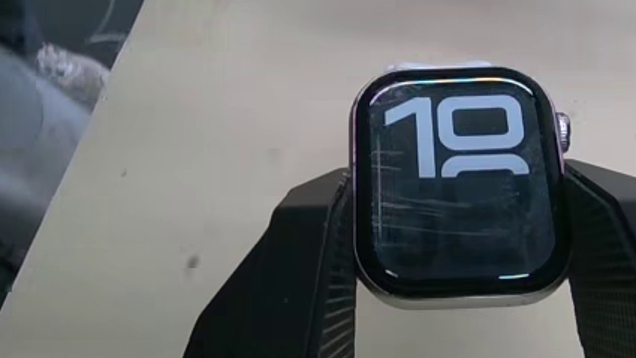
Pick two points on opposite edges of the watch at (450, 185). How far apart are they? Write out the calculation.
True size ≈ 3.4 cm
Opposite edges: (353, 189), (562, 181)
Size in the image = √((562 − 353)² + (189 − 181)²) = 209 px
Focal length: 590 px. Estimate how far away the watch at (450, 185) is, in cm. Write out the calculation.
Distance from the camera = focal length × true size ÷ size in the image = 590 × 3.4 ÷ 209 = 9.6 cm
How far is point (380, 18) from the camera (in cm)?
23.4
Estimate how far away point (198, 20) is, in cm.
21.7
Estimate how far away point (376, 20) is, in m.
0.233
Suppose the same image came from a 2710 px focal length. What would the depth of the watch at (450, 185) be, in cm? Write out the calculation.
Distance from the camera = focal length × true size ÷ size in the image = 2710 × 3.4 ÷ 209 = 44.1 cm
